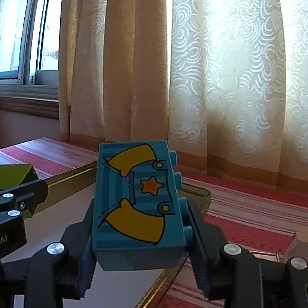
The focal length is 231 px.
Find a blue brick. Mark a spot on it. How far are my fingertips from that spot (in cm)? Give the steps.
Where the fingertips would meet: at (143, 209), depth: about 12.9 cm
Blue brick: at (136, 206), depth: about 9.9 cm
Forward = object depth - fingertip depth = 9.9 - 12.9 = -3.0 cm
Right of the fingertips: about -0.4 cm
Down from the fingertips: about -1.0 cm
Straight-line distance = sqrt(forward^2 + right^2 + down^2) = sqrt((-3.0)^2 + (-0.4)^2 + (-1.0)^2) = 3.2 cm
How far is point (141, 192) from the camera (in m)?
0.104
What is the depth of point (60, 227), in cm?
26.4
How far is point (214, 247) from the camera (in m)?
0.079
